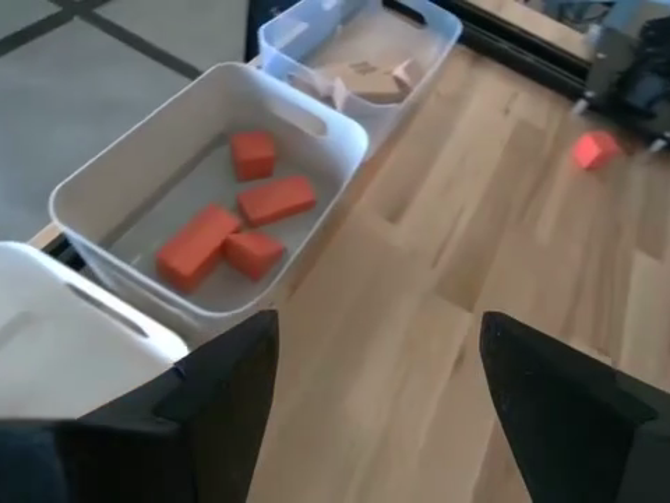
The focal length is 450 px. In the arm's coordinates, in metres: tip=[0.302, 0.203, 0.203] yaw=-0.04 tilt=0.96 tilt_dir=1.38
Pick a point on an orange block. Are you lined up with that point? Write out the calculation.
Orange block: at (190, 256)
Spot straight below the gripper: (297, 475)
Error right in the picture: about -0.085 m
Error up in the picture: about 0.131 m
Picture right, in the arm's axes = (cos(yaw), sin(yaw)) = (cos(-0.04), sin(-0.04)) = (0.999, -0.040)
Picture up, in the arm's axes = (-sin(yaw), cos(yaw)) = (0.040, 0.999)
Move = error right * picture right + error up * picture up = -0.085 * (0.999, -0.040) + 0.131 * (0.040, 0.999) = (-0.080, 0.134) m
Goal = tip + move = (0.302, 0.203) + (-0.080, 0.134) = (0.222, 0.337) m
Length of the move = sqrt((-0.080)^2 + 0.134^2) = 0.156 m
Lined up (within 0.02 m)? 0.156 >= 0.02, so no
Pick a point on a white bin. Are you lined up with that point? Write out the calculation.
White bin: at (162, 173)
Spot straight below the gripper: (297, 475)
Error right in the picture: about -0.123 m
Error up in the picture: about 0.212 m
Picture right, in the arm's axes = (cos(yaw), sin(yaw)) = (cos(-0.04), sin(-0.04)) = (0.999, -0.040)
Picture up, in the arm's axes = (-sin(yaw), cos(yaw)) = (0.040, 0.999)
Move = error right * picture right + error up * picture up = -0.123 * (0.999, -0.040) + 0.212 * (0.040, 0.999) = (-0.114, 0.217) m
Goal = tip + move = (0.302, 0.203) + (-0.114, 0.217) = (0.188, 0.420) m
Length of the move = sqrt((-0.114)^2 + 0.217^2) = 0.245 m
Lined up (within 0.02 m)? 0.245 >= 0.02, so no
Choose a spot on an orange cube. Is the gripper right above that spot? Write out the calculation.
Orange cube: at (254, 250)
Spot straight below the gripper: (297, 475)
Error right in the picture: about -0.041 m
Error up in the picture: about 0.135 m
Picture right, in the arm's axes = (cos(yaw), sin(yaw)) = (cos(-0.04), sin(-0.04)) = (0.999, -0.040)
Picture up, in the arm's axes = (-sin(yaw), cos(yaw)) = (0.040, 0.999)
Move = error right * picture right + error up * picture up = -0.041 * (0.999, -0.040) + 0.135 * (0.040, 0.999) = (-0.036, 0.137) m
Goal = tip + move = (0.302, 0.203) + (-0.036, 0.137) = (0.266, 0.340) m
Length of the move = sqrt((-0.036)^2 + 0.137^2) = 0.142 m
Lined up (within 0.02 m)? 0.142 >= 0.02, so no
